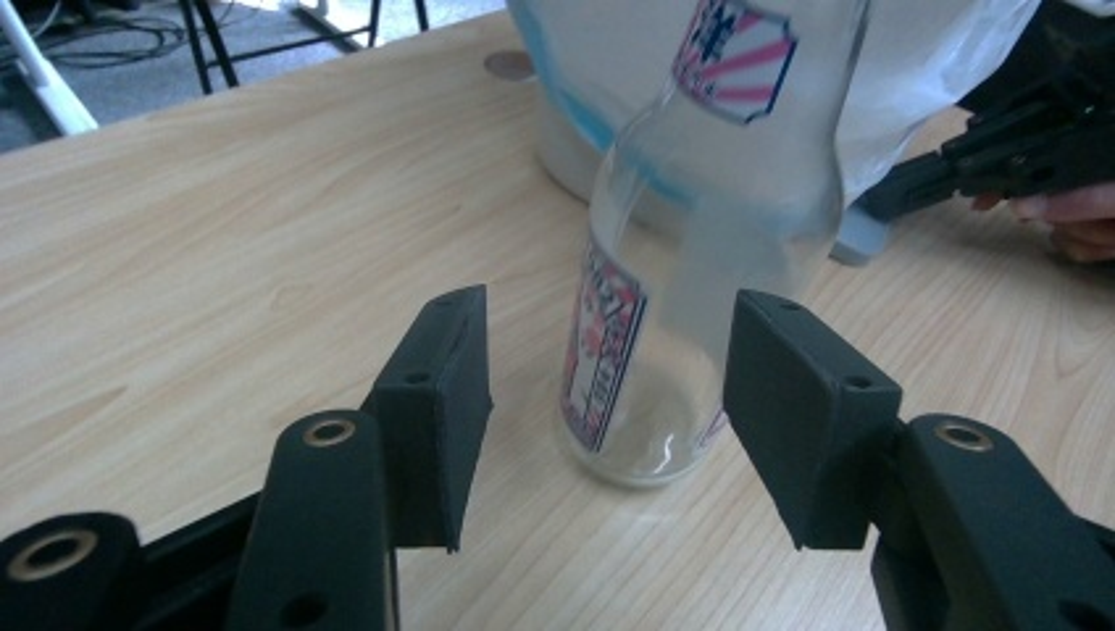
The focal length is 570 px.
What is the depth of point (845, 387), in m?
0.073
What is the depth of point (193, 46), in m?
1.209
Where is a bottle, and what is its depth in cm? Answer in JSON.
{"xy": [658, 327], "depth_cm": 15.1}
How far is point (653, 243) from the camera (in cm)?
13.8
